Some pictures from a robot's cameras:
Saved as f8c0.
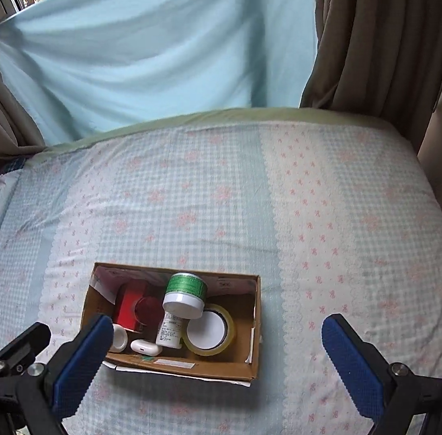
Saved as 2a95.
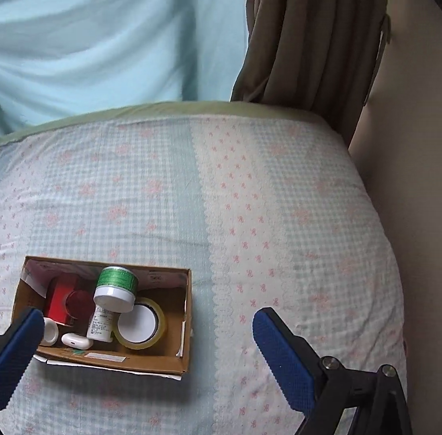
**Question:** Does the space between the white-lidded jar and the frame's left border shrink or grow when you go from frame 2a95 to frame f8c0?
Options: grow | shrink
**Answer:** grow

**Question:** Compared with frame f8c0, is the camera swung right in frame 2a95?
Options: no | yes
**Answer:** yes

